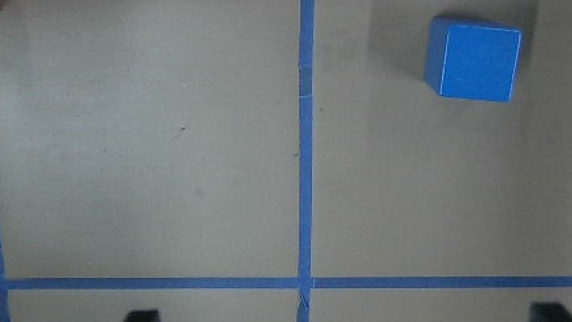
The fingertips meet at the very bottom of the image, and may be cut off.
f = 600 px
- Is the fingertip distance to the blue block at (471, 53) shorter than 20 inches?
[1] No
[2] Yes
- 2
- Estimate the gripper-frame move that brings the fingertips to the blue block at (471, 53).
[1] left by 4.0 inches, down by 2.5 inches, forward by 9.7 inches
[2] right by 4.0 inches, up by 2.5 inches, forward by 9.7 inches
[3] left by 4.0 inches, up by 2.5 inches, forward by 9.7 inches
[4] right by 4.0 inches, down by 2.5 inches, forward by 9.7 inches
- 2
